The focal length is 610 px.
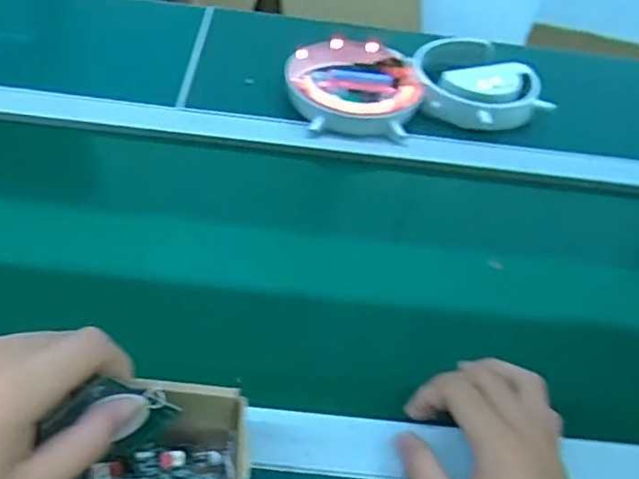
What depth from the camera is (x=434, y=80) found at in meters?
0.71

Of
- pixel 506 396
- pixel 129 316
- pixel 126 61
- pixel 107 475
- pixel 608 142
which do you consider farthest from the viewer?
pixel 608 142

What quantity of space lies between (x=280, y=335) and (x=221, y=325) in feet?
0.27

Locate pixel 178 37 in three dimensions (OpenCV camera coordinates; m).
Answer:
(-0.179, -0.257, 0.763)

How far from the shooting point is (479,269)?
0.83 meters

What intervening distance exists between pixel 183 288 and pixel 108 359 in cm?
54.9

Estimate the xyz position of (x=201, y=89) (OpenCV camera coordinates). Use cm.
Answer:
(-13.6, -17.2, 69.0)

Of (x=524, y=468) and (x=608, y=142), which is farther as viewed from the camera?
(x=608, y=142)

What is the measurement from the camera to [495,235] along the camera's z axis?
81.2 centimetres

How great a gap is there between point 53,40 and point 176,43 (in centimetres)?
15.1

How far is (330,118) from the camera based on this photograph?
64.7 centimetres

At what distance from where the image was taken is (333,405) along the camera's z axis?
0.86 meters

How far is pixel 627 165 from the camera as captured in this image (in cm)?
80.4

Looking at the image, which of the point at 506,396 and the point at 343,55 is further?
the point at 343,55

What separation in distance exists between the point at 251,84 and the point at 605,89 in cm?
61.3

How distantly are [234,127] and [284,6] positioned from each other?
0.80 metres

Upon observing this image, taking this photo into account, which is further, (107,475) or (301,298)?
(301,298)

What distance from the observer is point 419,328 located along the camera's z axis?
0.86 metres

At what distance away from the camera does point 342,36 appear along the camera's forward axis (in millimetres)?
756

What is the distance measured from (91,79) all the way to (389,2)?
0.91 metres

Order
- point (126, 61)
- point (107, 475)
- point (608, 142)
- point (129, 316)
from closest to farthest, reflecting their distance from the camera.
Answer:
point (107, 475), point (126, 61), point (129, 316), point (608, 142)

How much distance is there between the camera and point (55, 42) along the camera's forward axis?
0.73 metres

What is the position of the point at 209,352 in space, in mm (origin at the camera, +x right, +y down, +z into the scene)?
(-155, 159, 845)
